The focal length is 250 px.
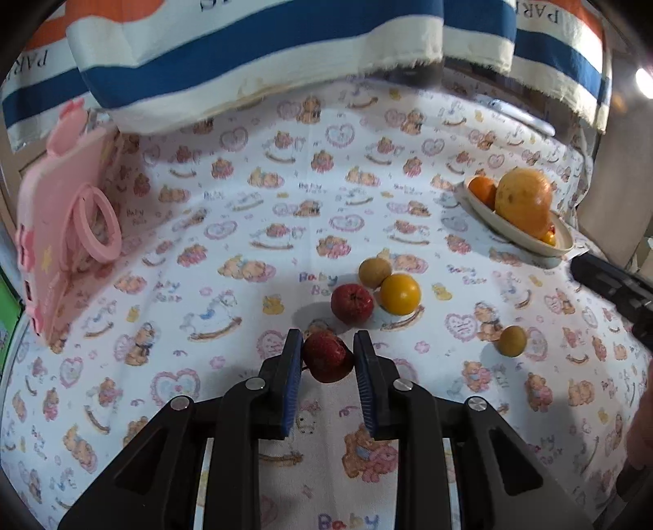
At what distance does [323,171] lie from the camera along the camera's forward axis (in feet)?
1.038

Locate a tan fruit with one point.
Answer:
(374, 272)

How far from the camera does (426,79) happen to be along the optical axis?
0.819 ft

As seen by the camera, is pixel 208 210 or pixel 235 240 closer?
pixel 235 240

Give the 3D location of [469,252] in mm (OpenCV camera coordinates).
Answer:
(147, -19, 227)

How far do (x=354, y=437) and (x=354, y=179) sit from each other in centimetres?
30.4

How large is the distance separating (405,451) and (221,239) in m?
0.231

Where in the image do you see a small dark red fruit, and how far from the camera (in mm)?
[327, 359], 105 mm

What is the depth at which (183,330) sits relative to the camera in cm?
15.4

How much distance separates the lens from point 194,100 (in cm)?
18.2

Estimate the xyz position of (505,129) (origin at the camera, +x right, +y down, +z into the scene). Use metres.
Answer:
(0.274, -0.219, 0.262)

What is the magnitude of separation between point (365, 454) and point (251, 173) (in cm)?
32.3

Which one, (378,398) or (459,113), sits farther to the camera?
(459,113)

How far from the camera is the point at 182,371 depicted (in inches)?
5.18

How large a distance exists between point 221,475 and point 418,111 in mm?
360

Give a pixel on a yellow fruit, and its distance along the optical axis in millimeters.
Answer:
(400,294), 156 millimeters

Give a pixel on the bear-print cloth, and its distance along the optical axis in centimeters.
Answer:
[244, 228], 24.4 centimeters

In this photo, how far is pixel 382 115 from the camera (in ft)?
0.860

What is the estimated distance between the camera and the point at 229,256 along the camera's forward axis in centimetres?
21.1

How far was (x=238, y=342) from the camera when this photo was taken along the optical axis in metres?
0.151

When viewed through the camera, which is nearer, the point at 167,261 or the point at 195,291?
the point at 195,291
